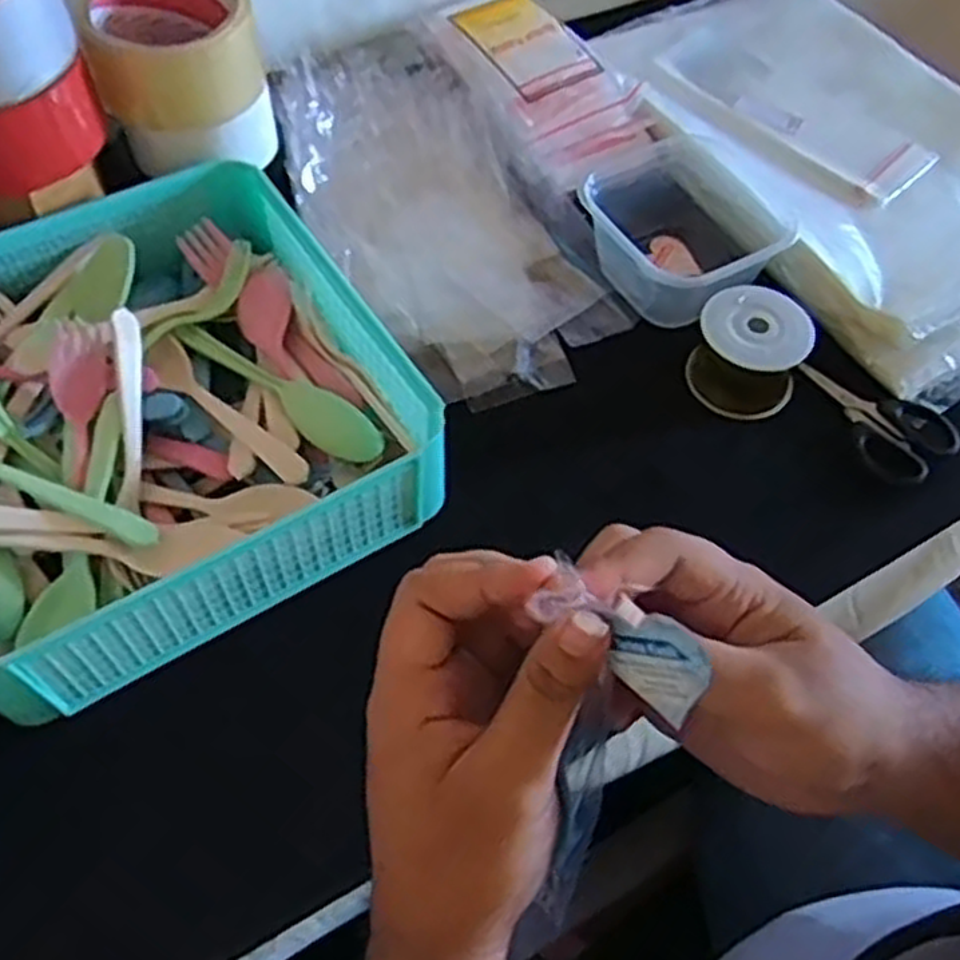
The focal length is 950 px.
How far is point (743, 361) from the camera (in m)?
0.548
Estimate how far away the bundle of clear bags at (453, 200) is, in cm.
62.9
